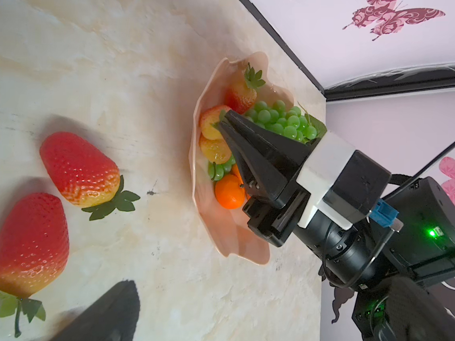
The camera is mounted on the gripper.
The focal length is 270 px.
* **forward end effector travel left to the tangerine:** 8 inches
* **the tangerine horizontal side vs hand:** left
